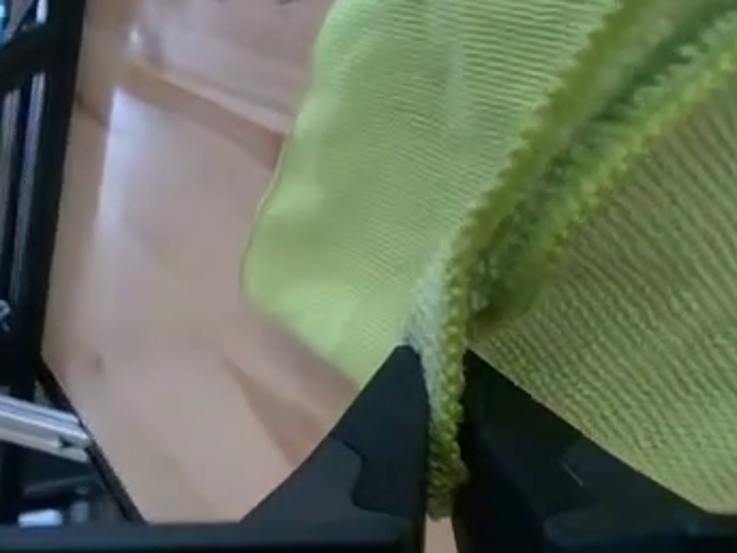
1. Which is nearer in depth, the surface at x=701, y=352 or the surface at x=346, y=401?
the surface at x=701, y=352
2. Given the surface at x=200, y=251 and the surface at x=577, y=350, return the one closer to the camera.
the surface at x=577, y=350
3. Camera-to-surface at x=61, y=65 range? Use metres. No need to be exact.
0.45 m
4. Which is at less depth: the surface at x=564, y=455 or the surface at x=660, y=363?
the surface at x=564, y=455
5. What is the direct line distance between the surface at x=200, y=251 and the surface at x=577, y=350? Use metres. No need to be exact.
0.23 m
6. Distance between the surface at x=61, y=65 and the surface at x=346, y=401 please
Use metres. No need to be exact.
0.33 m
